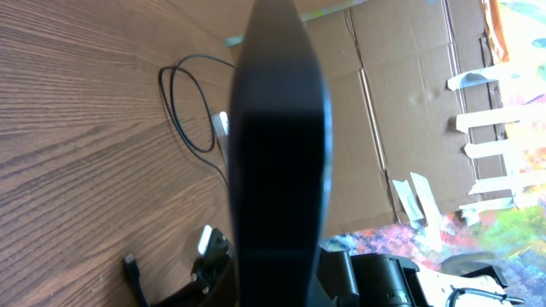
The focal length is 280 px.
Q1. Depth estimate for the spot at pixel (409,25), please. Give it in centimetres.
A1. The camera is 95.0 centimetres from the spot at pixel (409,25).

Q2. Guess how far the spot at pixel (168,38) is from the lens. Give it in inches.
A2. Roughly 21.5 inches.

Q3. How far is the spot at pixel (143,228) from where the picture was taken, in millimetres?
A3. Looks like 342 millimetres.

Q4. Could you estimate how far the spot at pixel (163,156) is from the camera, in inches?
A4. That's 16.8 inches.

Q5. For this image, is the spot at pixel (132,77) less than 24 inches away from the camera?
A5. Yes.

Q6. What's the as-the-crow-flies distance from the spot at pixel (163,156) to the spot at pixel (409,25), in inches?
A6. I get 37.0 inches.

